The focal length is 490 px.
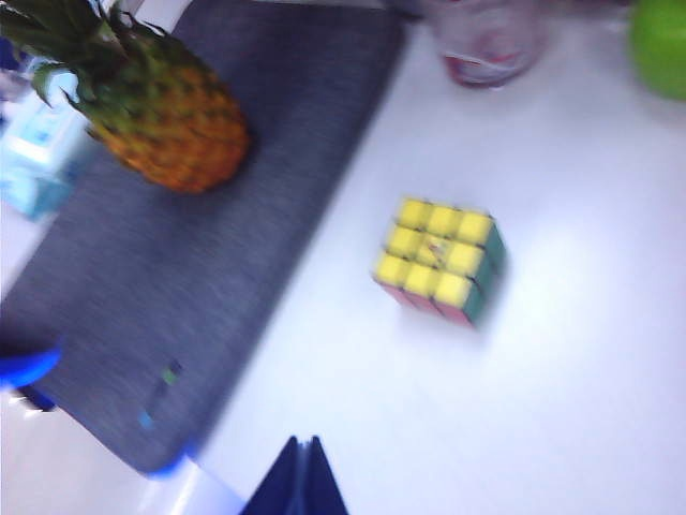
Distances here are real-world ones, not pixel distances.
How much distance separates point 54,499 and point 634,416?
0.436 metres

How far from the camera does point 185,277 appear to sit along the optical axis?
15.66 inches

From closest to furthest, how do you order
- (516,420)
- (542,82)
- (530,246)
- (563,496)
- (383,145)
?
(563,496)
(516,420)
(530,246)
(542,82)
(383,145)

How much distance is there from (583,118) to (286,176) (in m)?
0.220

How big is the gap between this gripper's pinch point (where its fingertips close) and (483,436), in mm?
226

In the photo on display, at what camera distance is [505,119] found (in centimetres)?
35.8

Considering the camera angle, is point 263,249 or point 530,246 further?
point 263,249

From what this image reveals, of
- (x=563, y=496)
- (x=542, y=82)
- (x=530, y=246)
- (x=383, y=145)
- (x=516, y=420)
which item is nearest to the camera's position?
(x=563, y=496)

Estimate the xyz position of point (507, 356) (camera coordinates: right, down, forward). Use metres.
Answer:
(0.097, 0.062, 0.301)

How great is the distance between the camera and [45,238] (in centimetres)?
48.3

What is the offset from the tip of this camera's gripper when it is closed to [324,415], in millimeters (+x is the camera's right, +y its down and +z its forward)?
(-8, 73, 239)

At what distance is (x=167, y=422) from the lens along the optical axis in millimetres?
350

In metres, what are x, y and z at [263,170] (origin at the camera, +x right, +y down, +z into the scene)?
(-0.072, -0.071, 0.406)

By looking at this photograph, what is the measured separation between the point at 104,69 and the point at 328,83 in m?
0.169

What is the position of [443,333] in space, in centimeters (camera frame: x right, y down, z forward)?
(6.2, 5.1, 32.2)

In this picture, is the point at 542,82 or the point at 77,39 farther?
the point at 542,82

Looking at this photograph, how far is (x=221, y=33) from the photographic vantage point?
489mm

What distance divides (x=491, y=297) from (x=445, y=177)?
0.098 metres

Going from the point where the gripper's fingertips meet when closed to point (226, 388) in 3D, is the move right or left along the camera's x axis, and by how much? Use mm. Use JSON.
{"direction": "left", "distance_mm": 82}

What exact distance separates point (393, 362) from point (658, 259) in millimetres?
171

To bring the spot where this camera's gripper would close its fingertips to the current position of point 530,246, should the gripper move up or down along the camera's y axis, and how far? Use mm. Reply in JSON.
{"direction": "up", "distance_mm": 43}

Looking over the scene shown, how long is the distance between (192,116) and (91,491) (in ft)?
1.000

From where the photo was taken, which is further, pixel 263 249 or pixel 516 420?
pixel 263 249

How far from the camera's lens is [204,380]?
35.4 cm

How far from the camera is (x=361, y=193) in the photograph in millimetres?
386

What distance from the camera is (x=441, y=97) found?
0.387m

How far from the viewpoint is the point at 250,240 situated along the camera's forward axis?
1.268 feet
